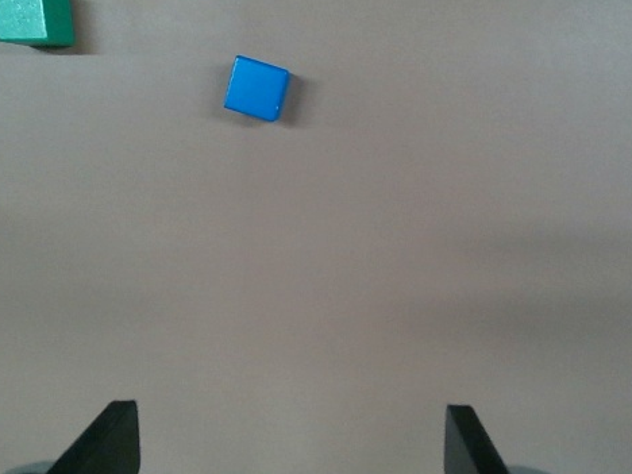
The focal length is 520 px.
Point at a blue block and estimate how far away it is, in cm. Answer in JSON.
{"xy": [257, 83], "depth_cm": 48.1}
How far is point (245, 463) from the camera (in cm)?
61.9
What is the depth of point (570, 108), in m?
0.525
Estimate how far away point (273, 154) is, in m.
0.541
